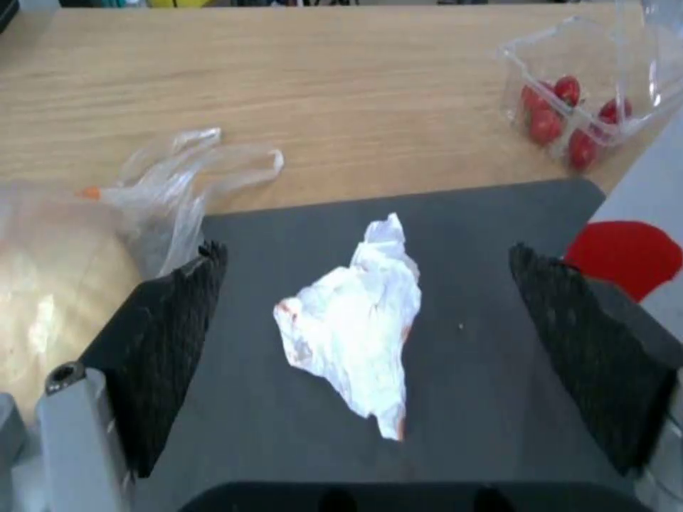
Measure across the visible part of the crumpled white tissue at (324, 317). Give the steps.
Real span ≈ 6.7 cm
Edge pixels: (273, 310), (410, 329)
Apparent span = √((410 − 273)² + (329 − 310)²) = 138 px
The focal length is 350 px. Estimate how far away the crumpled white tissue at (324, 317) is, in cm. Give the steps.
Distance = focal length × real span / apparent span = 350 × 6.7 / 138 = 17.0 cm
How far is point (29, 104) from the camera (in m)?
0.29
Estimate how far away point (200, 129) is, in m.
0.29
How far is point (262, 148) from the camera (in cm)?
28.0
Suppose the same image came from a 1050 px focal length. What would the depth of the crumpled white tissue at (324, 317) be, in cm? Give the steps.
Distance = focal length × real span / apparent span = 1050 × 6.7 / 138 = 51.0 cm
